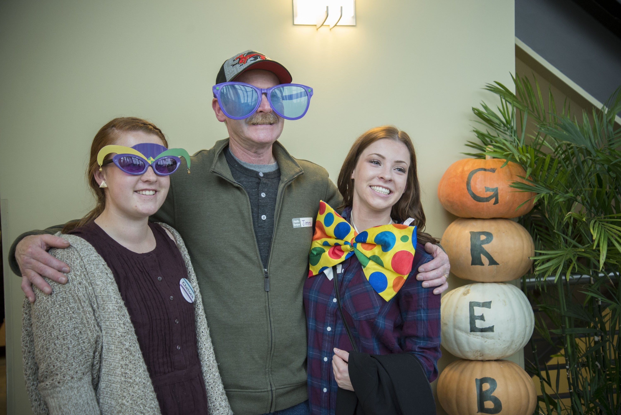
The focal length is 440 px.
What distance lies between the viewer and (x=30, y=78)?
2.42 metres

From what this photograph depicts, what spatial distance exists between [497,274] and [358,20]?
1.83 meters

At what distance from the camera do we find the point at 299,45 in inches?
109

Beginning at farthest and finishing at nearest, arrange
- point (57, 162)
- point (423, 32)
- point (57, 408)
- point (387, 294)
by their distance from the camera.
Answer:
point (423, 32), point (57, 162), point (387, 294), point (57, 408)

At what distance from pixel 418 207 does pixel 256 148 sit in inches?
30.0

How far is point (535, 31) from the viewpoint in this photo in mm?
3287

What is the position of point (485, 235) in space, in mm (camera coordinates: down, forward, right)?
(161, 2568, 1026)

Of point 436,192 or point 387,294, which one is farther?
point 436,192

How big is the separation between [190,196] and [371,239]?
0.73 metres

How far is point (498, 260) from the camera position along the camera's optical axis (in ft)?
8.33

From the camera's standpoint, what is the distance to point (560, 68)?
329 cm

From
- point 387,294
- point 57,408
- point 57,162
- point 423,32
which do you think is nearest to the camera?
point 57,408

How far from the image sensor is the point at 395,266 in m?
1.59

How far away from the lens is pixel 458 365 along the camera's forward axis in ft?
8.62

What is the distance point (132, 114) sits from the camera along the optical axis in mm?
2566

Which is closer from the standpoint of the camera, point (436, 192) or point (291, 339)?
point (291, 339)

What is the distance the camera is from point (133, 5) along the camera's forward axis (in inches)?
100

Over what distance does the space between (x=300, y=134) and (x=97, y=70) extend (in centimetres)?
123

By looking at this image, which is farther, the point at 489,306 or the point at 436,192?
the point at 436,192

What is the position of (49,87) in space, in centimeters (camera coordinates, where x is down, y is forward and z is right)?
(-67, 245, -145)

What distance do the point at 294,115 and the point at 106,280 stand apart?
0.94m

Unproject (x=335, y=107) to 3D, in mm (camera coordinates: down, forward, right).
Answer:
(-651, 2846, 161)

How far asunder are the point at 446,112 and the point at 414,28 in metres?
0.60
